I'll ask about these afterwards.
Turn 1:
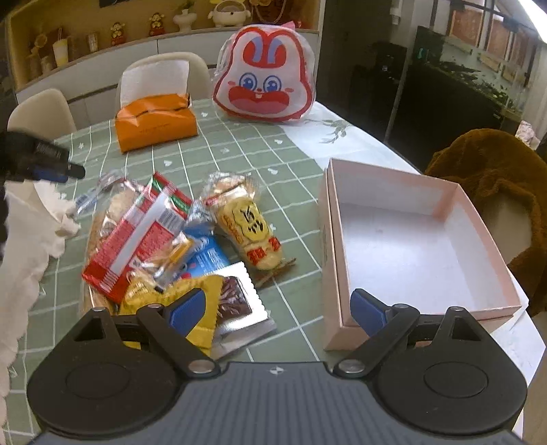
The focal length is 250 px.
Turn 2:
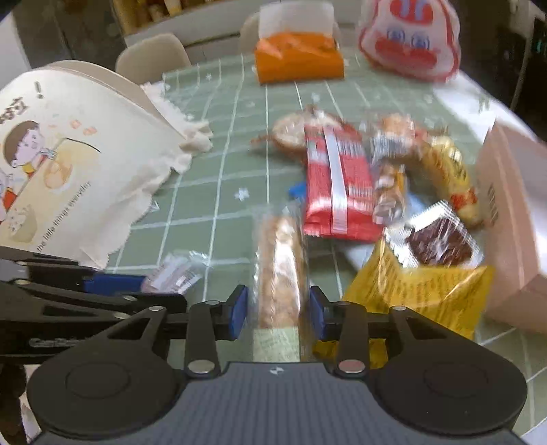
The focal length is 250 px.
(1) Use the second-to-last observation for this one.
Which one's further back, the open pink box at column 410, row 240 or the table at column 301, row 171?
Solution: The table
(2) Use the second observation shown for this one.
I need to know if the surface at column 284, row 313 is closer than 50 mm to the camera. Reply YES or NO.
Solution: NO
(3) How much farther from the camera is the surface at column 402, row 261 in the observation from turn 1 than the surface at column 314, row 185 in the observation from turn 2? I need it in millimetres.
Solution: 72 mm
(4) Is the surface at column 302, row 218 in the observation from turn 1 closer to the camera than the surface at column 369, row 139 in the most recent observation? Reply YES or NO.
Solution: NO
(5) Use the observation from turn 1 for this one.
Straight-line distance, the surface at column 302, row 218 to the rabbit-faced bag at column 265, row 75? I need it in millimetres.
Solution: Around 314 mm
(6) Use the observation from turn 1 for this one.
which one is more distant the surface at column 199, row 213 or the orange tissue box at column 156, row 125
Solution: The orange tissue box at column 156, row 125
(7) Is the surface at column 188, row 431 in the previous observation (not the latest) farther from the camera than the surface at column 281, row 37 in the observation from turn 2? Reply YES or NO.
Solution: NO
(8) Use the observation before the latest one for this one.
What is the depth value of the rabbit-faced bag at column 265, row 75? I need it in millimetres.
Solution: Around 432 mm
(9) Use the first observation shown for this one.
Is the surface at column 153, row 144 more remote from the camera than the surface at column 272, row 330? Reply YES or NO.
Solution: YES
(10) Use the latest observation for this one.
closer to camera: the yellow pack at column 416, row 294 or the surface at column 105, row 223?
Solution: The yellow pack at column 416, row 294
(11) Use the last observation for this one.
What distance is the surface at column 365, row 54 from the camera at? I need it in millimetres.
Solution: Around 397 mm
